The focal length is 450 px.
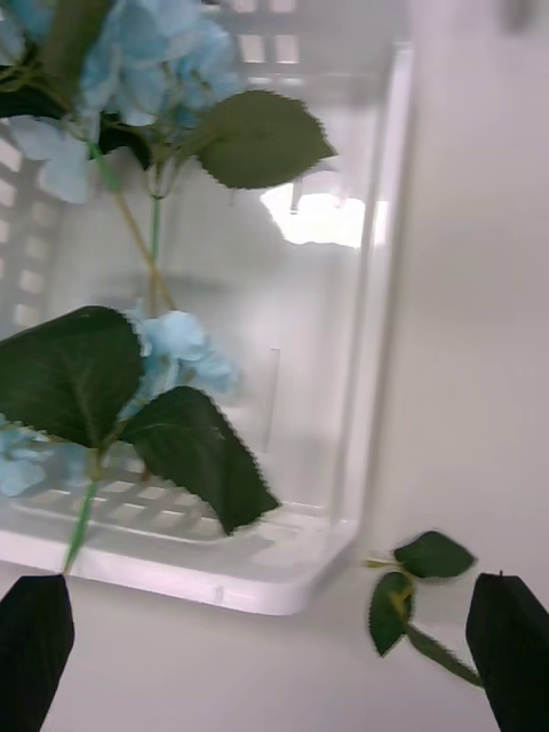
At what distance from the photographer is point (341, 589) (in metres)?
0.312

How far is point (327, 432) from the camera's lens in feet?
1.020

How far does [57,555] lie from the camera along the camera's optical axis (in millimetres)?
217

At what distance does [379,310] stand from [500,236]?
0.377 ft

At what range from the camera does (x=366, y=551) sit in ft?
1.022

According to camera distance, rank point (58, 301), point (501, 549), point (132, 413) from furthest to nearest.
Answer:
point (58, 301)
point (501, 549)
point (132, 413)

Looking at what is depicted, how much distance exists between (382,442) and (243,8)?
304mm

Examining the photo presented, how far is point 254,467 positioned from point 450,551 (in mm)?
144

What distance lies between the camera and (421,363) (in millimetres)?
317

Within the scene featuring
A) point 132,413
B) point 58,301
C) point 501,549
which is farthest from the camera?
point 58,301

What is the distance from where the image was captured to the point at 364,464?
0.278 m

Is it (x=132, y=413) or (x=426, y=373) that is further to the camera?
(x=426, y=373)

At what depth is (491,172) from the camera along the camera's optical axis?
0.322 meters

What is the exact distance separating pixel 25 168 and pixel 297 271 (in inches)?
8.05

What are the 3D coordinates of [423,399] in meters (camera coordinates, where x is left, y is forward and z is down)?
(-0.107, 0.315, 0.024)

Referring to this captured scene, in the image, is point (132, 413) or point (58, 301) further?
point (58, 301)

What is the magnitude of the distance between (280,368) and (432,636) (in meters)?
0.209

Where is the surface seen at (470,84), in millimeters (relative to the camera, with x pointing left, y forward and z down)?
(-148, 330, -210)

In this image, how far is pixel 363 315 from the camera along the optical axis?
0.948 ft

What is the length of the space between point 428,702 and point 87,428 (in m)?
0.287

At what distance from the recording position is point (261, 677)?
314 millimetres

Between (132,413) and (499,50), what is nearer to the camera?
(132,413)

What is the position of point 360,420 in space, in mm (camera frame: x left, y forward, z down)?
(-56, 281, 34)
